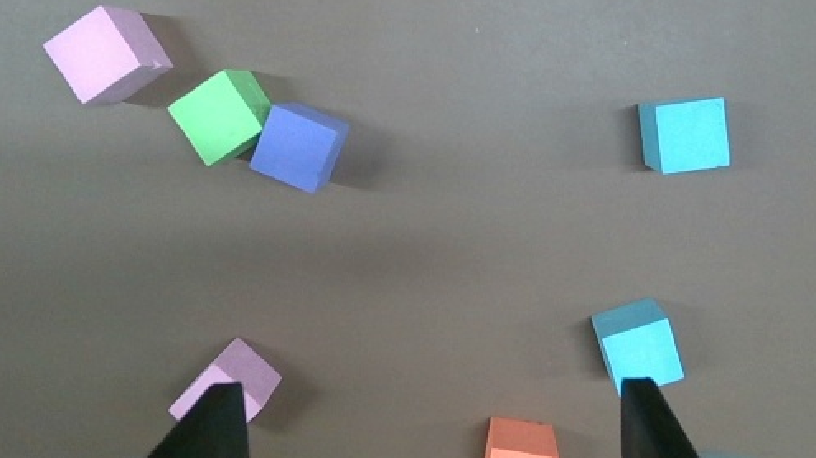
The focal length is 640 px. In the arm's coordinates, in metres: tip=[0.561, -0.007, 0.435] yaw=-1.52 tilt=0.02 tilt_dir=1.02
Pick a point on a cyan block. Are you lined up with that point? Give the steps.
Cyan block: pixel (683, 132)
Where the gripper would land: (470, 171)
Offset right in the picture ≈ 0.181 m
Offset up in the picture ≈ 0.040 m
Picture right, in the arm's axes = (cos(yaw), sin(yaw)) = (cos(-1.52), sin(-1.52)) = (0.051, -0.999)
Picture up, in the arm's axes = (-sin(yaw), cos(yaw)) = (0.999, 0.051)
Move = offset right × picture right + offset up × picture up = 0.181 × (0.051, -0.999) + 0.040 × (0.999, 0.051) = (0.049, -0.179) m
New position = tip + move = (0.561, -0.007) + (0.049, -0.179) = (0.610, -0.186) m
Distance to move = √(0.049² + (-0.179)²) = 0.186 m
Lined up (within 0.02 m)? 0.186 ≥ 0.02, so no
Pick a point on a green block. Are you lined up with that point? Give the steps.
Green block: pixel (221, 116)
Where the gripper would land: (470, 171)
Offset right in the picture ≈ -0.209 m
Offset up in the picture ≈ 0.057 m
Picture right, in the arm's axes = (cos(yaw), sin(yaw)) = (cos(-1.52), sin(-1.52)) = (0.051, -0.999)
Picture up, in the arm's axes = (-sin(yaw), cos(yaw)) = (0.999, 0.051)
Move = offset right × picture right + offset up × picture up = -0.209 × (0.051, -0.999) + 0.057 × (0.999, 0.051) = (0.046, 0.212) m
New position = tip + move = (0.561, -0.007) + (0.046, 0.212) = (0.607, 0.205) m
Distance to move = √(0.046² + 0.212²) = 0.217 m
Lined up (within 0.02 m)? 0.217 ≥ 0.02, so no
